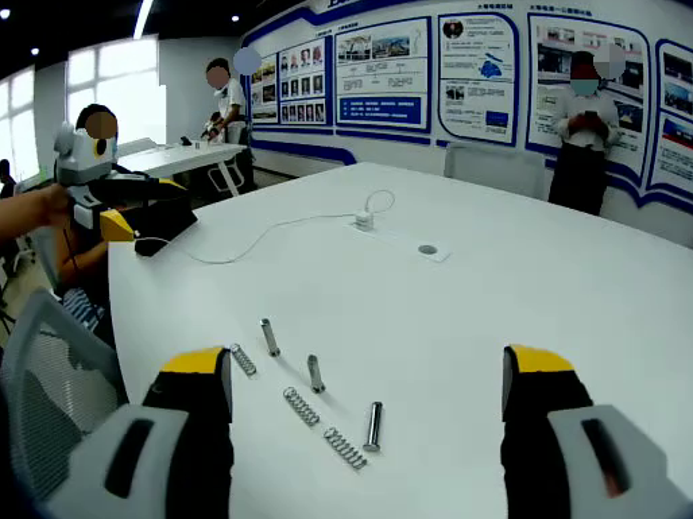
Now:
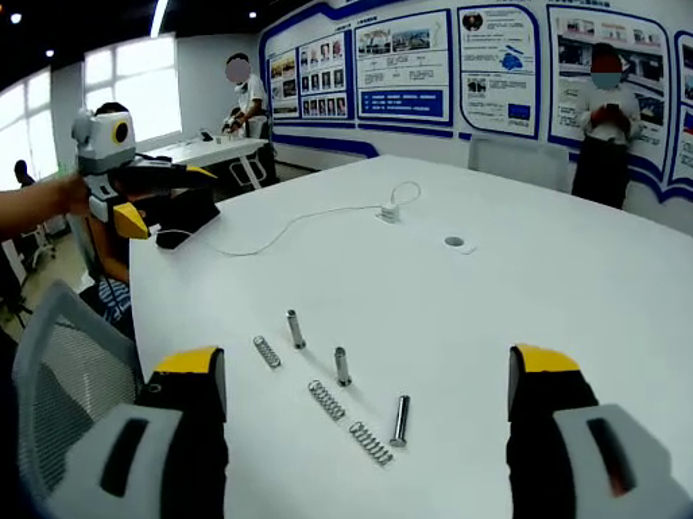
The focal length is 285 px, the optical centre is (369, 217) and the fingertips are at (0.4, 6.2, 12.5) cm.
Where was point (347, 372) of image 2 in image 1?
[320, 379]
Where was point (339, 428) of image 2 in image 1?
[314, 433]
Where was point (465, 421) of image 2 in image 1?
[440, 426]
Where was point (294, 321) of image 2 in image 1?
[268, 329]
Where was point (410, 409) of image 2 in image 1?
[383, 415]
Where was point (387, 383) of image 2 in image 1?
[361, 390]
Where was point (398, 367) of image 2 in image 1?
[371, 374]
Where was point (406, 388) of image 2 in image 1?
[379, 396]
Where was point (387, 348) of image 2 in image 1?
[360, 356]
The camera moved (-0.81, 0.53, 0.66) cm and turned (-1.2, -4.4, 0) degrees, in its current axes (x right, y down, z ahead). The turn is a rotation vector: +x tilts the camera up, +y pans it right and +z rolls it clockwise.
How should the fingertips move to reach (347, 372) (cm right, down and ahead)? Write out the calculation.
Same point in image 1: (320, 379)
Lens distortion: too large to triangulate
Depth by eye ≈ 27.4 cm
Right of the camera ≈ -2.4 cm
Down from the camera ≈ 16.7 cm
Offset = (right, down, depth) - fingertips = (-2.4, 16.7, 27.4) - (0.4, 6.2, 12.5) = (-2.8, 10.5, 14.9) cm
Between the fingers? no
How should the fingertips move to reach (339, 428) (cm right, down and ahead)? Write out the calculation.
Same point in image 1: (314, 433)
Lens distortion: too large to triangulate
Depth by eye ≈ 22.9 cm
Right of the camera ≈ -3.0 cm
Down from the camera ≈ 21.2 cm
Offset = (right, down, depth) - fingertips = (-3.0, 21.2, 22.9) - (0.4, 6.2, 12.5) = (-3.4, 15.0, 10.4) cm
Between the fingers? no
